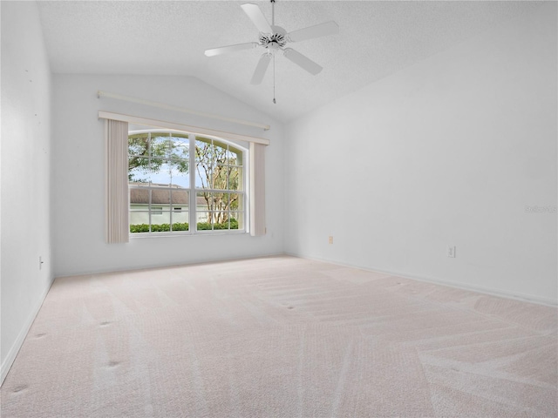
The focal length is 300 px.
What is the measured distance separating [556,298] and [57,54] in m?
5.69

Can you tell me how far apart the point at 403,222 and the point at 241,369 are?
2.95m

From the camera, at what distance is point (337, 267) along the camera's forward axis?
4.45 metres

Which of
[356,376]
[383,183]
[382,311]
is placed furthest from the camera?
[383,183]

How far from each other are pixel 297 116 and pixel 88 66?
3242mm

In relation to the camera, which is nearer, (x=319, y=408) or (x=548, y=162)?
(x=319, y=408)

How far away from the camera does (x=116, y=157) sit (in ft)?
13.8

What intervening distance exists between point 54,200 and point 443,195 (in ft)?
15.6

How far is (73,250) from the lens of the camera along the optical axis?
13.0 feet

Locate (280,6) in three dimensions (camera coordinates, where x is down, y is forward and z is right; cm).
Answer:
(-207, 307, 1)

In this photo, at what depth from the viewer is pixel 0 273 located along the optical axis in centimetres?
152

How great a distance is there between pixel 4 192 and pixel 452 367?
102 inches

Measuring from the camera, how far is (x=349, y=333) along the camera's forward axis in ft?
6.83

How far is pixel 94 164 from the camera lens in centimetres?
412

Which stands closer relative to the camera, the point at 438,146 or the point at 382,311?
the point at 382,311

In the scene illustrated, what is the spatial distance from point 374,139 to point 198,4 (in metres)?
2.67

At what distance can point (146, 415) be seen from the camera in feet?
4.04

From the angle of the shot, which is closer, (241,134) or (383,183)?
(383,183)

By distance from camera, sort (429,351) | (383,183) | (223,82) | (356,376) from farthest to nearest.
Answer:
(223,82)
(383,183)
(429,351)
(356,376)

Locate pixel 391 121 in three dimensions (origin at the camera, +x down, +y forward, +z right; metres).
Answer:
(-1.16, 3.96, 1.49)

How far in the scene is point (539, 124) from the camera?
2.70 meters

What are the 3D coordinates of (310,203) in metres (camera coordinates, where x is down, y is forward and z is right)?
(-0.10, 5.29, 0.56)

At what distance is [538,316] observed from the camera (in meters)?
2.39
